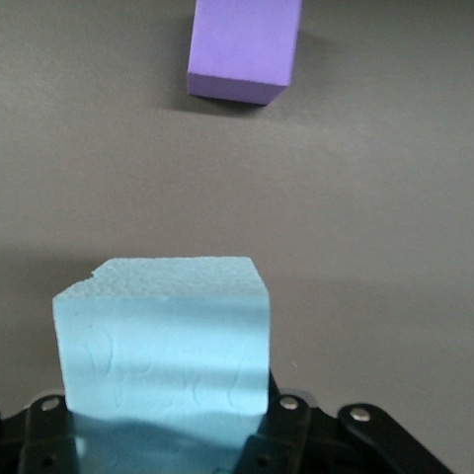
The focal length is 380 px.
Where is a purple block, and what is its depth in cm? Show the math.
Position in the image: (244, 39)
Edges: (192, 41), (293, 53)
Size in the image = √((293 − 192)² + (53 − 41)²) = 102 px
Physical size ≈ 6.2 cm
Distance from the camera = focal length × physical size / size in the image = 380 × 6.2 / 102 = 23.1 cm
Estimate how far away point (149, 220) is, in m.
0.30
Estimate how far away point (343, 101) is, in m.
0.29
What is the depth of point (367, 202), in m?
0.30
